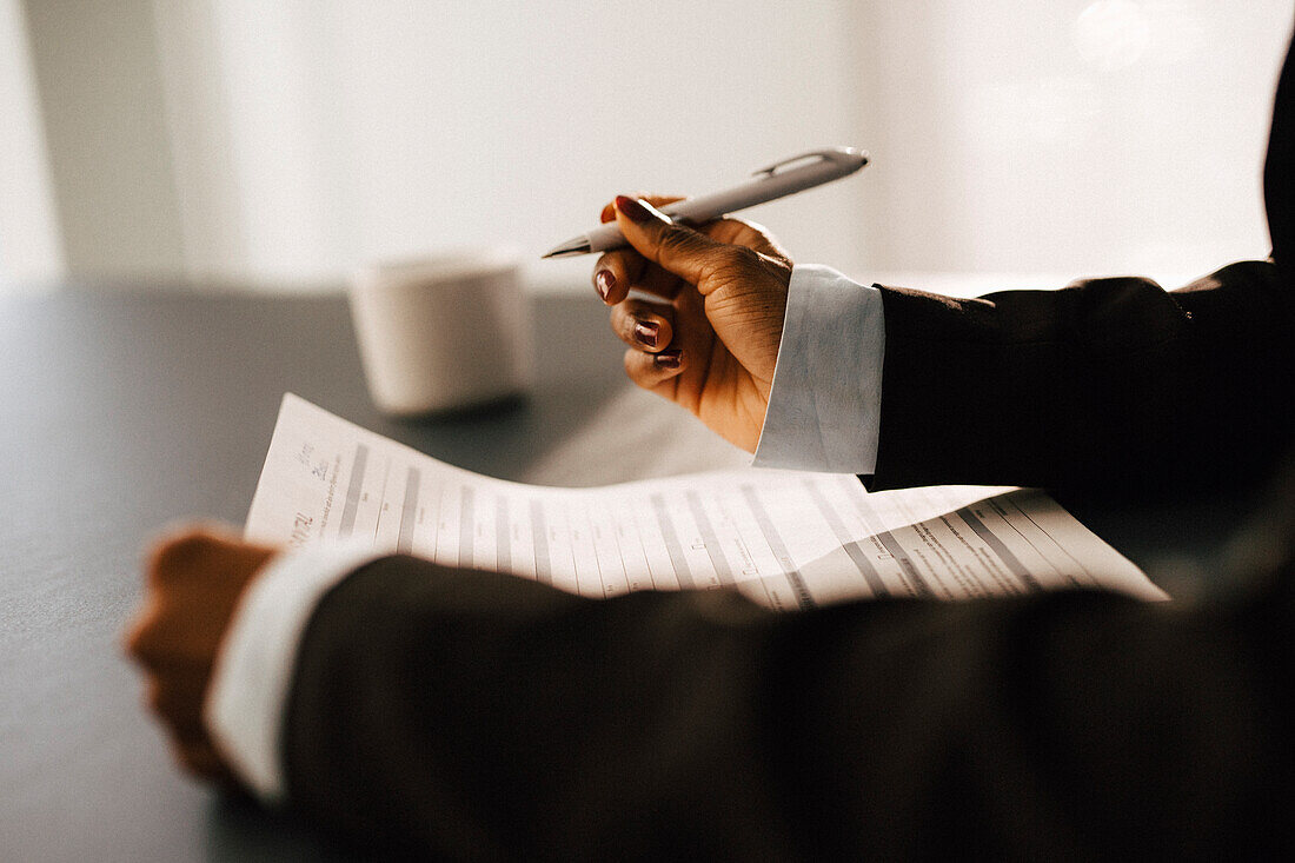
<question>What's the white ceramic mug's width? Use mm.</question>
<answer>roughly 80 millimetres</answer>
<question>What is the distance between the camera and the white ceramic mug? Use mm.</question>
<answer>roughly 510 millimetres</answer>
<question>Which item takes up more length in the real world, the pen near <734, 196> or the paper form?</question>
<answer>the paper form</answer>
